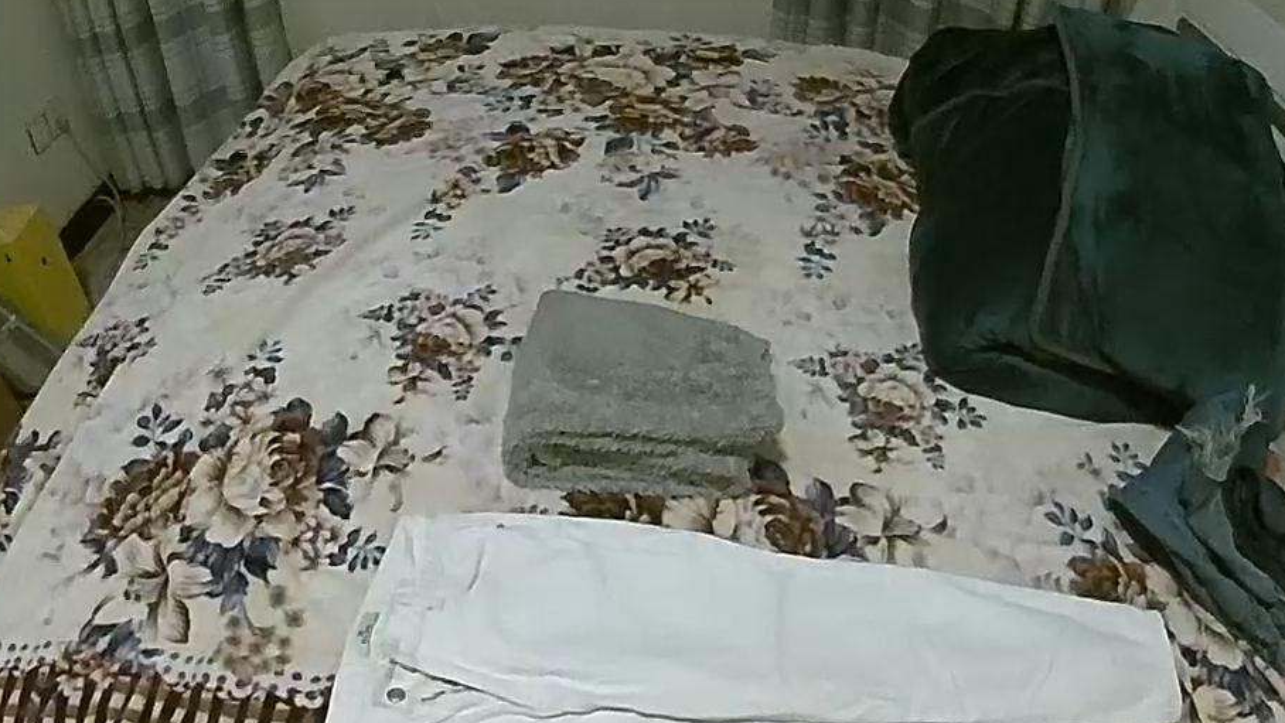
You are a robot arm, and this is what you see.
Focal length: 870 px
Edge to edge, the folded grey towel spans 0.29 m.
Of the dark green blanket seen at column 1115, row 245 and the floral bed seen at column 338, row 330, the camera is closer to the dark green blanket.
